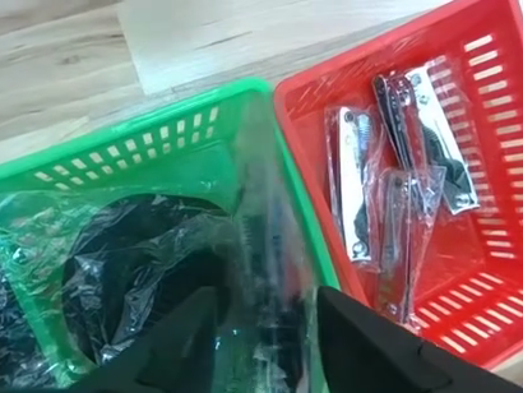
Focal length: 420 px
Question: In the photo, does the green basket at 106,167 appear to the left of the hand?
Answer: Yes

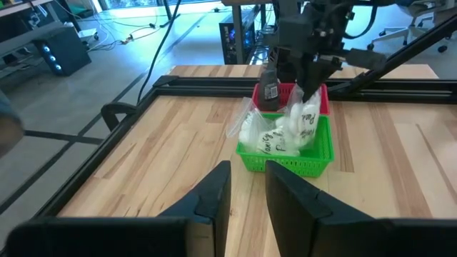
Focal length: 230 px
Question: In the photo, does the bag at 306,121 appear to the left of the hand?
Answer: No

